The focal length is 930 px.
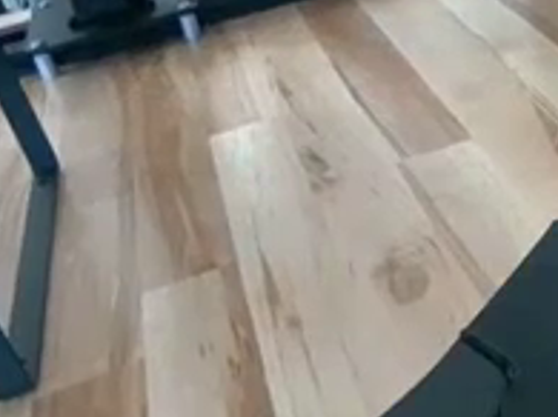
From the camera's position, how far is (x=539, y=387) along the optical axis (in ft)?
0.218

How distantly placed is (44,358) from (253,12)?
400 mm

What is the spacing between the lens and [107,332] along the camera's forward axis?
1.417 feet

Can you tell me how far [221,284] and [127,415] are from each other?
0.257ft

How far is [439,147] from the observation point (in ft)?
1.604

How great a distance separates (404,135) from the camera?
0.512 meters

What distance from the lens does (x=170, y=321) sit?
42.7 cm

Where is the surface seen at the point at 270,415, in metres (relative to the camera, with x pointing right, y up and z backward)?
(-0.001, -0.075, -0.356)

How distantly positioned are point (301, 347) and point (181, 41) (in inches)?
15.86

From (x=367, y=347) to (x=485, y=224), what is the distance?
0.087 meters

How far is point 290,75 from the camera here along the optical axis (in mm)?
626

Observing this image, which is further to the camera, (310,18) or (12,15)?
(12,15)

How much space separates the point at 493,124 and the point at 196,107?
0.681 ft

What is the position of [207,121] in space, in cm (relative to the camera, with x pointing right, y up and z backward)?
(-4.1, 5.4, -59.6)

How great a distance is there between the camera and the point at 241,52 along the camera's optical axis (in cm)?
68.5

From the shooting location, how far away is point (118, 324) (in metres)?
0.436

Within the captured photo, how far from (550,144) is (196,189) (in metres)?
0.191

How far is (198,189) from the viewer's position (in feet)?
1.708

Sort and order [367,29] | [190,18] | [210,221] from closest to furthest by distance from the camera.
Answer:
[210,221] → [367,29] → [190,18]

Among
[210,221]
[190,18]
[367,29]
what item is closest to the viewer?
[210,221]

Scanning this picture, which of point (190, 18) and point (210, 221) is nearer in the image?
point (210, 221)

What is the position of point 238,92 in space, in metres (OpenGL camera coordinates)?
(-0.024, 0.076, -0.624)
